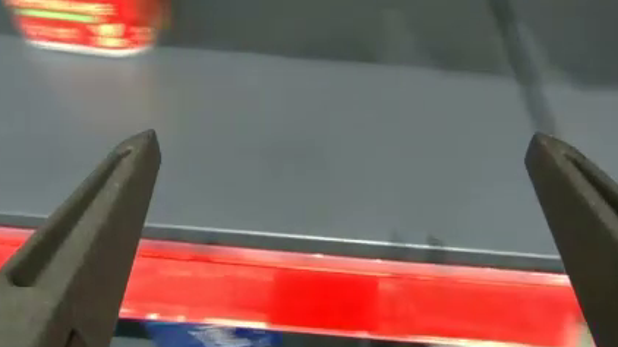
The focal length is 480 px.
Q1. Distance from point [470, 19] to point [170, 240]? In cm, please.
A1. 26.1 cm

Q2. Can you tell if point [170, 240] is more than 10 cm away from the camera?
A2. Yes

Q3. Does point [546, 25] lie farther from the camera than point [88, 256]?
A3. Yes

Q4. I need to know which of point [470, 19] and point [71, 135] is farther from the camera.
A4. Point [470, 19]

